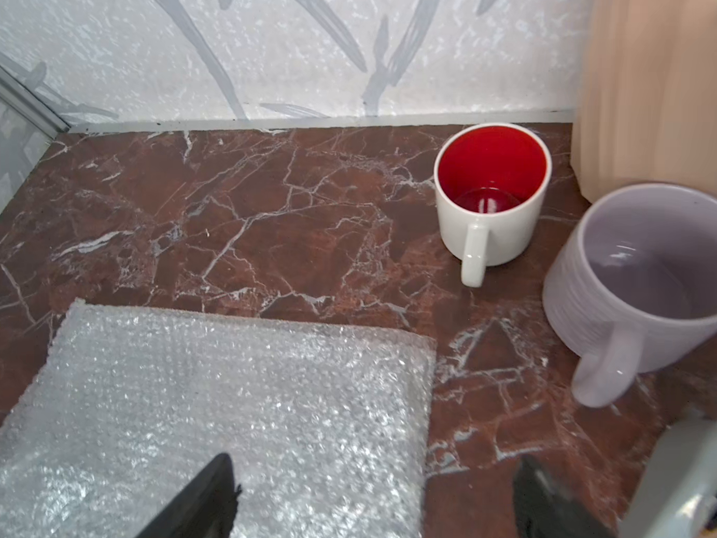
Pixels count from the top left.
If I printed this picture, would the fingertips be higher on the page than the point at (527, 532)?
Yes.
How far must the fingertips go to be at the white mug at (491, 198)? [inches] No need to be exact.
Around 11 in.
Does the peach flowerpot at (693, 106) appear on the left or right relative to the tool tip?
Right.
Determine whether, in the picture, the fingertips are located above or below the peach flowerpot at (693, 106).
Below.
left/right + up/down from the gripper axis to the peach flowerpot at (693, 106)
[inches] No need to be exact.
7 in to the right / 3 in up.
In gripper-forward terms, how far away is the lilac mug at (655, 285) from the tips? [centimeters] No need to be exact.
Around 18 cm.
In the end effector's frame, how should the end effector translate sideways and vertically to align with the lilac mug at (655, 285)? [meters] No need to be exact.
0.22 m to the right / 0.05 m down.
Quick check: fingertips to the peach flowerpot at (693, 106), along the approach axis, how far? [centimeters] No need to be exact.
Around 14 cm.
